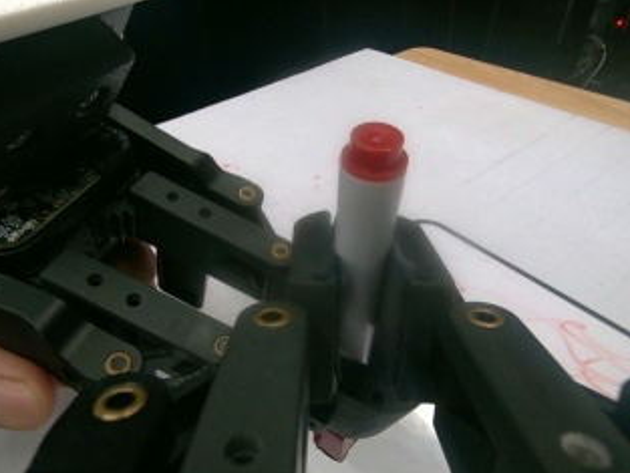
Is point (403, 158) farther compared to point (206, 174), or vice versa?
point (206, 174)

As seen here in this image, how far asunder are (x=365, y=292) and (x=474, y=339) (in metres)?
0.029

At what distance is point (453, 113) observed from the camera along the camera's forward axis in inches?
16.07

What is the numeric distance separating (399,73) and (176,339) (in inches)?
18.24

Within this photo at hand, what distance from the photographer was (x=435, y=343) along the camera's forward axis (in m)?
0.075

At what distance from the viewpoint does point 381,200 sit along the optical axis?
77 millimetres

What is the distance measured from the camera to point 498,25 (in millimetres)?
1344

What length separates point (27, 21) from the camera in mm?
79

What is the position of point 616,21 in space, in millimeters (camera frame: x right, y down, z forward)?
(1082, -772, 1550)

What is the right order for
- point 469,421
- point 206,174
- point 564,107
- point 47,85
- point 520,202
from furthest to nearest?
point 564,107 → point 520,202 → point 206,174 → point 47,85 → point 469,421

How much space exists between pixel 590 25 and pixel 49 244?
1.926 meters

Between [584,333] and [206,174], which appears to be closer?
[206,174]

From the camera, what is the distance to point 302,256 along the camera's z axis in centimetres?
8.5

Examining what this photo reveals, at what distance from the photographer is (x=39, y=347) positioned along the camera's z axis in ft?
0.303

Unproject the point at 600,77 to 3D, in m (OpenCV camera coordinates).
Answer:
(1.081, -0.602, 1.637)

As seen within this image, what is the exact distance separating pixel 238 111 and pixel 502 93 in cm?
26.6

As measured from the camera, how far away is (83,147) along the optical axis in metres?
0.120

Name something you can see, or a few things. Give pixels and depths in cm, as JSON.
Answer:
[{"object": "red end plug", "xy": [375, 153], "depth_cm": 7.1}]
